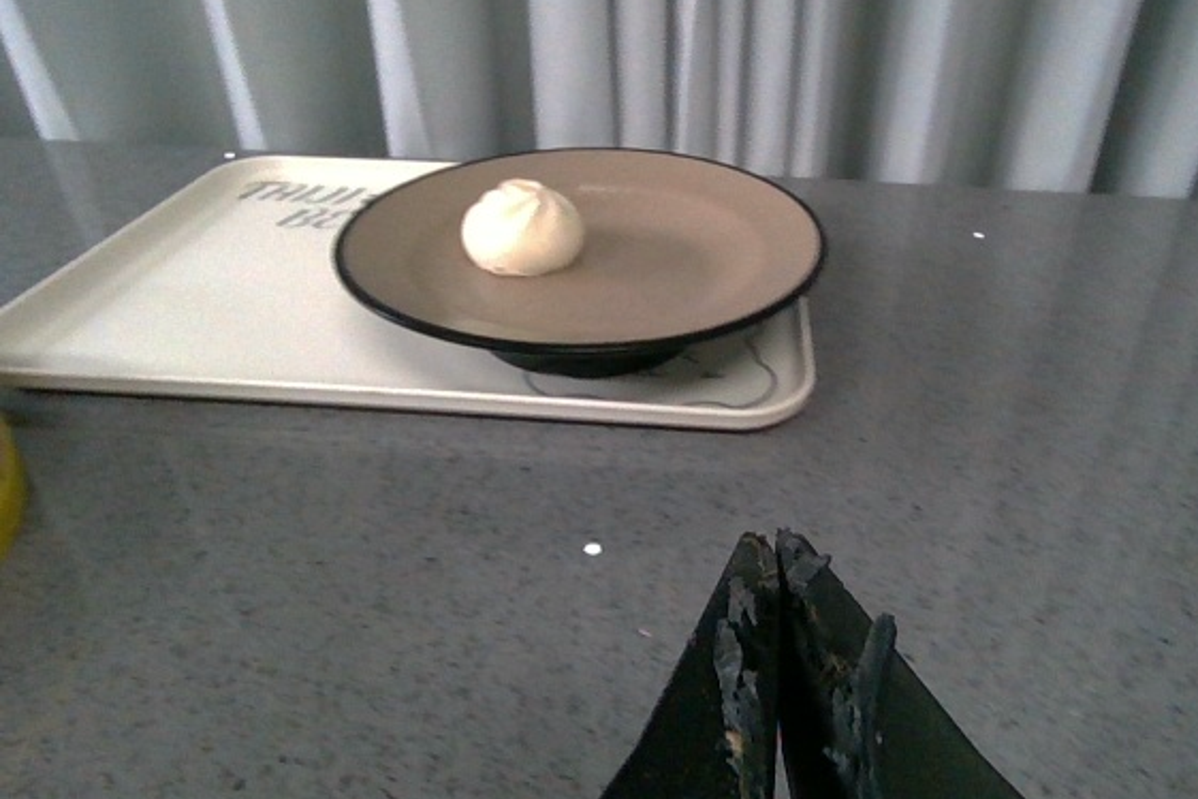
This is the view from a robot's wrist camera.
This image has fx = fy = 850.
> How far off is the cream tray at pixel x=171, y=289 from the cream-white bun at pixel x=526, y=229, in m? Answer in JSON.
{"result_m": 0.209}
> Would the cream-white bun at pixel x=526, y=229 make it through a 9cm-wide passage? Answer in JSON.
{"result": true}
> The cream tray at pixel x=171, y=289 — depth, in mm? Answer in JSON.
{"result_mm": 454}
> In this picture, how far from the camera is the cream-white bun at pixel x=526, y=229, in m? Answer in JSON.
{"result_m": 0.402}
